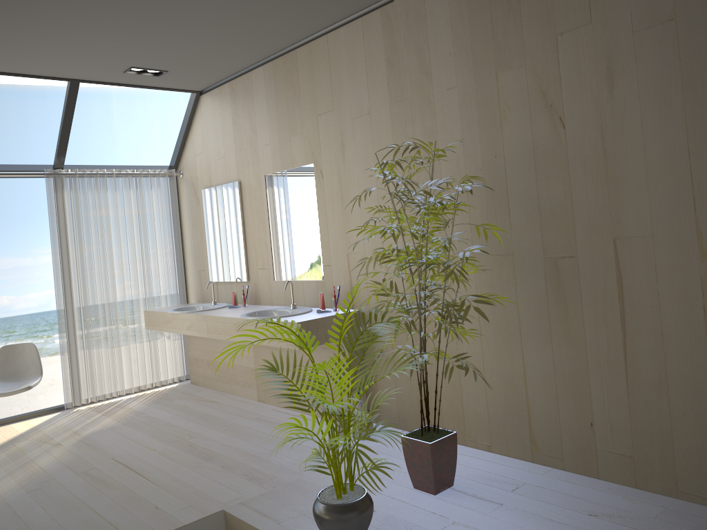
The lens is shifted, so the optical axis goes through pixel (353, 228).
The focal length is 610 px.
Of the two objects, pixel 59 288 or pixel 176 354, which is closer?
pixel 59 288

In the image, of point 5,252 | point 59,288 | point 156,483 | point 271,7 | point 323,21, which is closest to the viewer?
point 156,483

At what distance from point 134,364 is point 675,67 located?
4.97 m

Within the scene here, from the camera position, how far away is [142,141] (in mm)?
15530

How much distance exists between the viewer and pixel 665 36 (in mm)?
2627

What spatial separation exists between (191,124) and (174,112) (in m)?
10.6

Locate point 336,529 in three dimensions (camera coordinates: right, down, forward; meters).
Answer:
(-0.07, 1.22, 2.46)

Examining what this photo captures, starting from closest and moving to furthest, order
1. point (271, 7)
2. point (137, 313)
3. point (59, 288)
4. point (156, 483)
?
point (156, 483), point (271, 7), point (59, 288), point (137, 313)

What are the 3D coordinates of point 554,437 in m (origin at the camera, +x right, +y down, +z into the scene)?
(1.03, 1.08, 3.15)

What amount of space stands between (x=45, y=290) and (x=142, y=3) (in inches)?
500

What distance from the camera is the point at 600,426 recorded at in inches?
116

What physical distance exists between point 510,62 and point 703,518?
7.43 ft

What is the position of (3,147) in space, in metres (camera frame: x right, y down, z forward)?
(-8.09, -1.87, 14.13)

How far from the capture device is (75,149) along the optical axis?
1486cm

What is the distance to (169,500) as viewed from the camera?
3.19 m

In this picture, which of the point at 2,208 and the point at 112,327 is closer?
the point at 112,327

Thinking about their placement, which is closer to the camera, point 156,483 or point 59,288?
point 156,483

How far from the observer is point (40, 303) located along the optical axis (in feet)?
47.0

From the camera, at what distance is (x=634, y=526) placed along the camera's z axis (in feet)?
8.20

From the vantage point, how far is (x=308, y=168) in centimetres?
455

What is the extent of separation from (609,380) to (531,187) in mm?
1015

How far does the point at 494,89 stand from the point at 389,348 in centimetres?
178

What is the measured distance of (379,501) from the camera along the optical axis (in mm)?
2952
